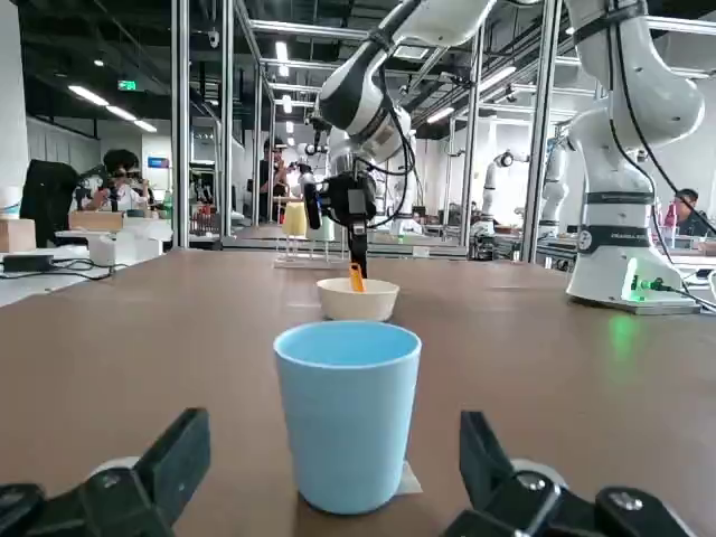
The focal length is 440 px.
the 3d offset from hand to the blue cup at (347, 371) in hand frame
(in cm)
right 0.2, up 0.3, forward 3.7
